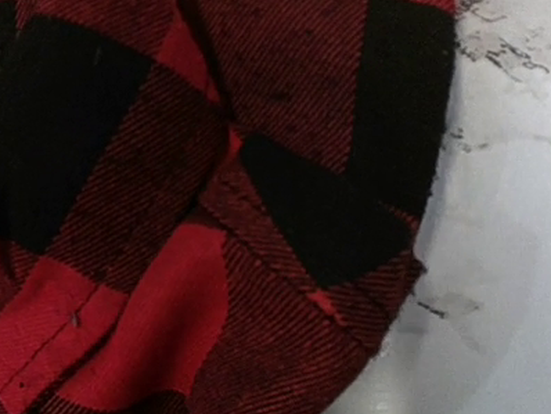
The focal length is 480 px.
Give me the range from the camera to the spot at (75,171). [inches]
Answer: Around 3.0 in
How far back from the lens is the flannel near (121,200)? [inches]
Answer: Around 3.2 in
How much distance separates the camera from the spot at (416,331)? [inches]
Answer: Around 3.8 in
